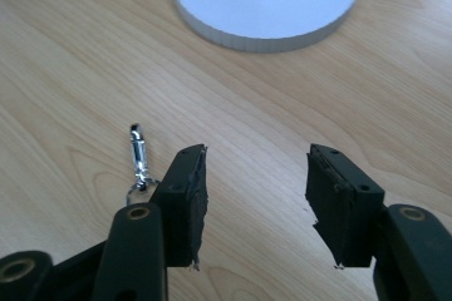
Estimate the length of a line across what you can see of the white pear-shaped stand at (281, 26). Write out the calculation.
Physical size ≈ 12.2 cm
Endpoints: (190, 26), (337, 26)
Size in the image = 337 − 190 = 147 px
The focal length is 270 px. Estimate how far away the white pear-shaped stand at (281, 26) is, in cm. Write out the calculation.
Distance = focal length × physical size ÷ size in the image = 270 × 12.2 ÷ 147 = 22.4 cm
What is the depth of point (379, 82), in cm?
21.1
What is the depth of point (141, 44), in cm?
22.9
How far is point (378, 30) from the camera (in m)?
0.230
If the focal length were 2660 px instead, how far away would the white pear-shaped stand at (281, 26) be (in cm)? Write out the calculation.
Distance = focal length × physical size ÷ size in the image = 2660 × 12.2 ÷ 147 = 220.8 cm
